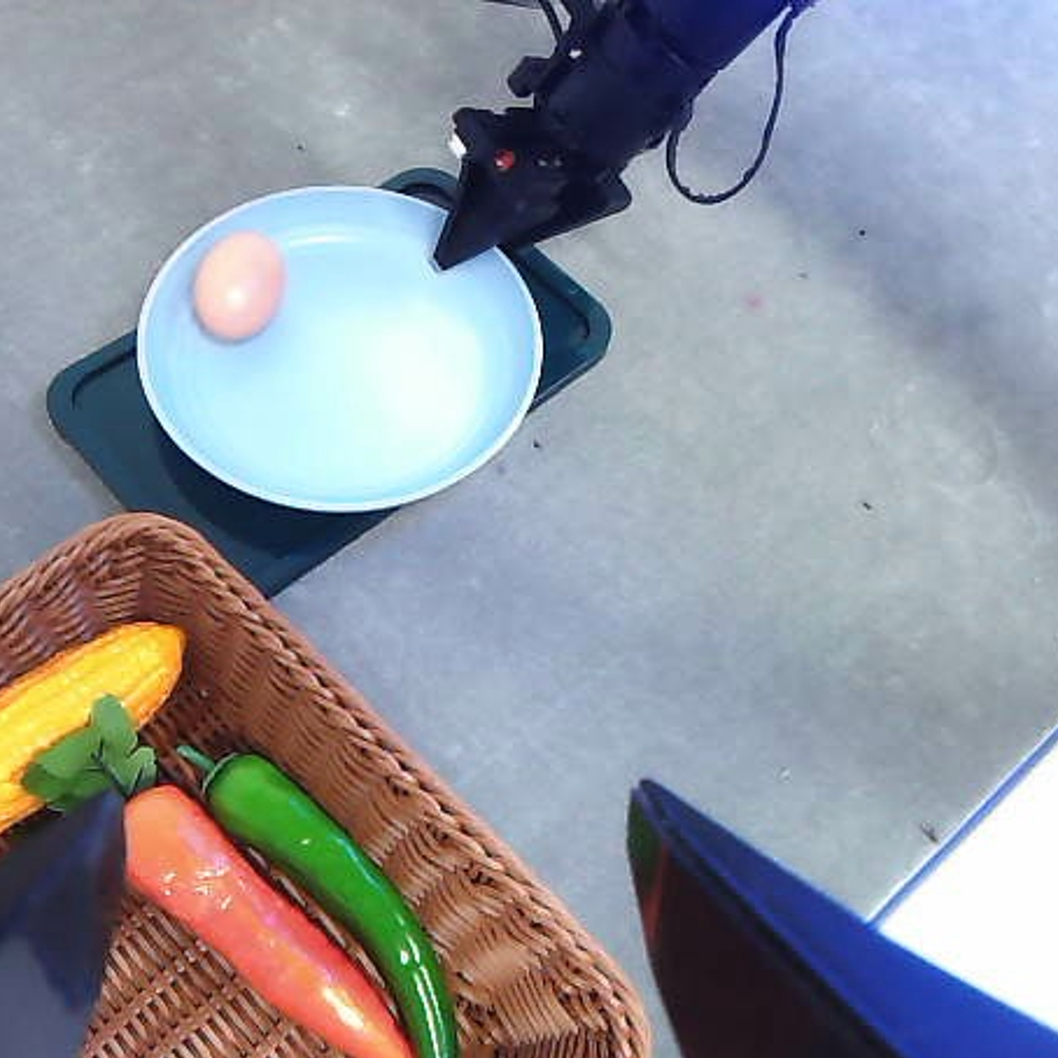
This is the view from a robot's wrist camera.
Question: I'd like to know the width of the egg seen at [241, 273]. (Unit: cm)
Answer: ~4.4 cm

Question: Out of the basket seen at [553, 1024] and the egg seen at [241, 273], which is closer in?
Answer: The basket

Question: distance the basket seen at [553, 1024] and the green pepper seen at [257, 802]
(Unit: cm)
Answer: ~13.4 cm

